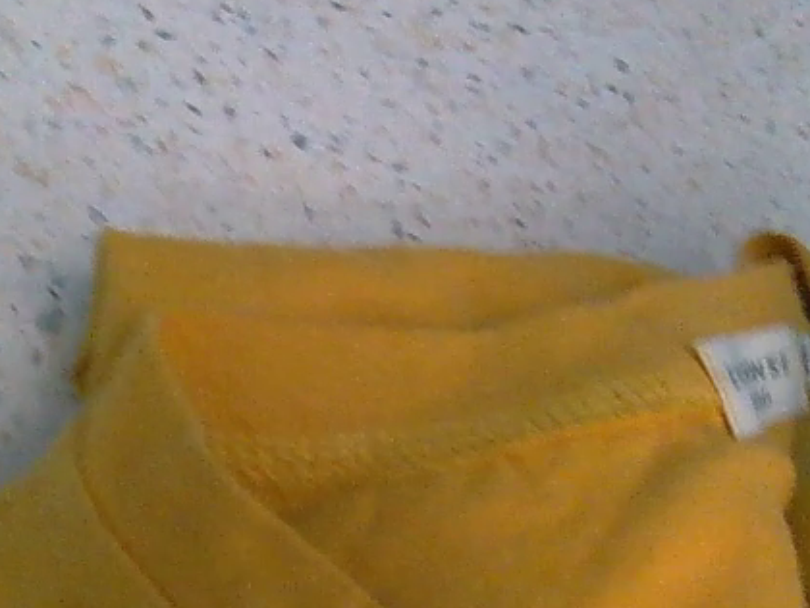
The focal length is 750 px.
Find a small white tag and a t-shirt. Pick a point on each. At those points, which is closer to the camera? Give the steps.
Small white tag: at (756, 379), depth ≈ 13.1 cm
T-shirt: at (467, 529), depth ≈ 10.0 cm
Depths: 10.0 < 13.1
Answer: t-shirt
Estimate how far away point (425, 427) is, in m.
0.103
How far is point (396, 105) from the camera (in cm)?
16.3
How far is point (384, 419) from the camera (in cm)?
10.3
